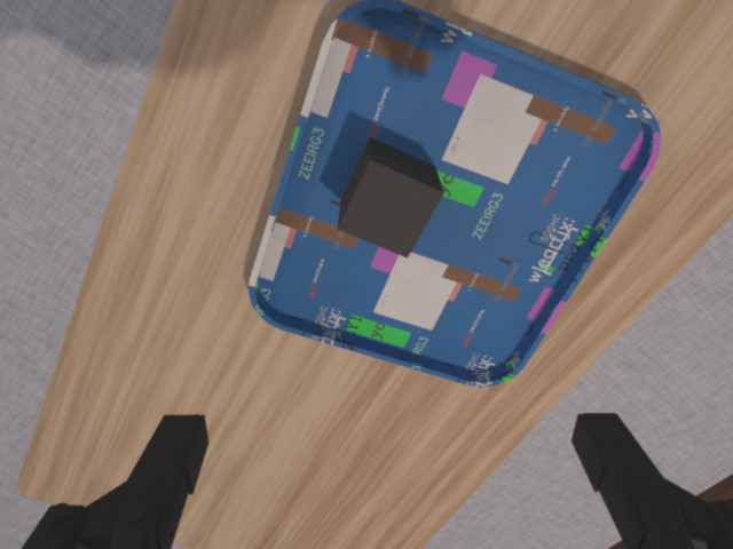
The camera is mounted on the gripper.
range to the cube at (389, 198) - 0.25 metres
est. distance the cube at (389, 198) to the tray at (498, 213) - 0.07 metres
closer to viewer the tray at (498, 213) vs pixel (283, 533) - the tray at (498, 213)
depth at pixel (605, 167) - 0.28 metres
